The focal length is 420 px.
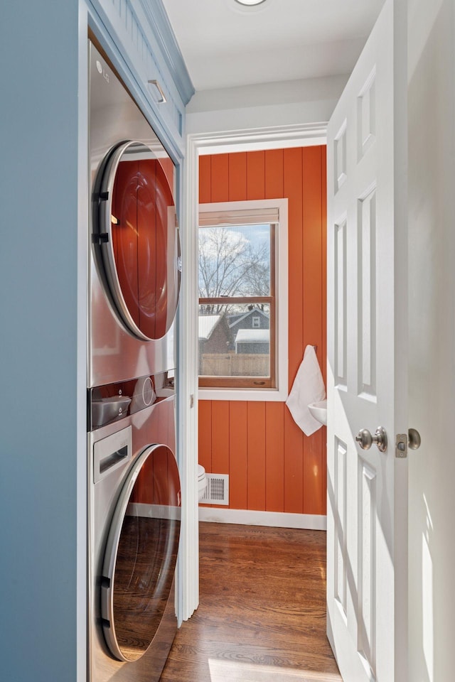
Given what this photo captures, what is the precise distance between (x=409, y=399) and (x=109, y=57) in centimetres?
124

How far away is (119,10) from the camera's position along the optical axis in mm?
1078

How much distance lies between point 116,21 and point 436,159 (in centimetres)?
89

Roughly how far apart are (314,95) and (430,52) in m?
0.73

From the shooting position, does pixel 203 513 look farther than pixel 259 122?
Yes

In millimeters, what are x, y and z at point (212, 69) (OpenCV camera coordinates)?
(-60, -1121, 1716)

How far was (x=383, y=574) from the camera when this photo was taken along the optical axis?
1040 mm

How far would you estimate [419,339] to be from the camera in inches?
46.5

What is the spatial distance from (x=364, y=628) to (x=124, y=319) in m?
1.14

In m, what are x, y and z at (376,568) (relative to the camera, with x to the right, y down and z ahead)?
(0.40, 0.62, 1.13)

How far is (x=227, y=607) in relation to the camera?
1.89m

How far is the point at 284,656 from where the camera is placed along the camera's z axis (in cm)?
160

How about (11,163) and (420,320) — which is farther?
(420,320)

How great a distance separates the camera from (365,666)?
4.01 feet

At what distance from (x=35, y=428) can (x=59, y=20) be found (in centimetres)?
87

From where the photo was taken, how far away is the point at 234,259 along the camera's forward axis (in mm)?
2996

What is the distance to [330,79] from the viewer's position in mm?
1751

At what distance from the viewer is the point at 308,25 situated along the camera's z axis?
59.2 inches

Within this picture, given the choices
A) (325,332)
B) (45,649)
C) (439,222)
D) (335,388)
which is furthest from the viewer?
(325,332)

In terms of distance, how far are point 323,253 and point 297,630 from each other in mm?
2094

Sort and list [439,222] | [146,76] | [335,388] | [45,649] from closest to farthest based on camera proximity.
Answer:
[45,649]
[439,222]
[146,76]
[335,388]

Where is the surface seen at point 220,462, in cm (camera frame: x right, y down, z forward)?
(-5, 85, 289)

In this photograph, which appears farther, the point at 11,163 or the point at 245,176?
the point at 245,176
